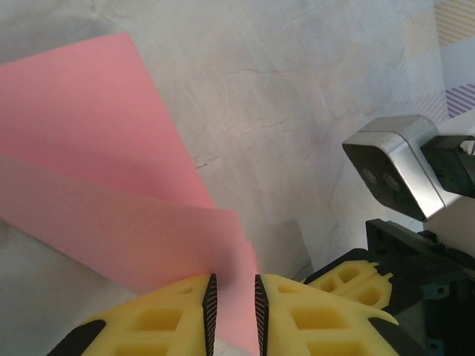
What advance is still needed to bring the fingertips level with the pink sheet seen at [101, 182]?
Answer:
0.8 inches
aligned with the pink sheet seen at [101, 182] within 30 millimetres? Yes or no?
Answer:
no
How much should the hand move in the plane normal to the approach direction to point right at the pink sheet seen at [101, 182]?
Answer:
left 1.8 inches and up 1.1 inches
